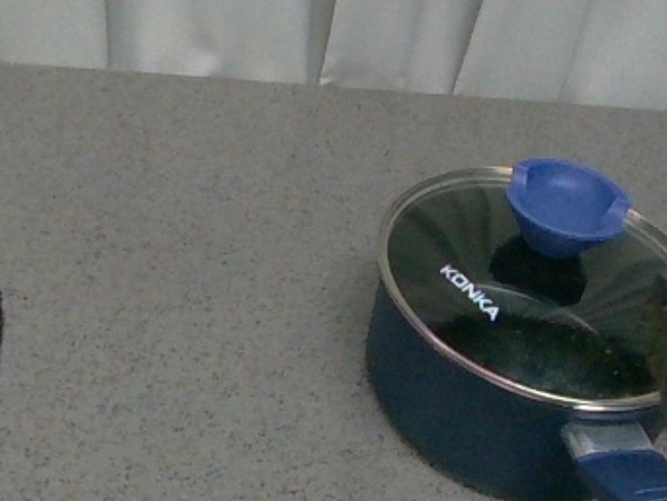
fingertips to the pot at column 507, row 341 along approach axis (centimeters) ... 19
end effector line-up move for the pot (centimeters) ... right: 11; down: 19
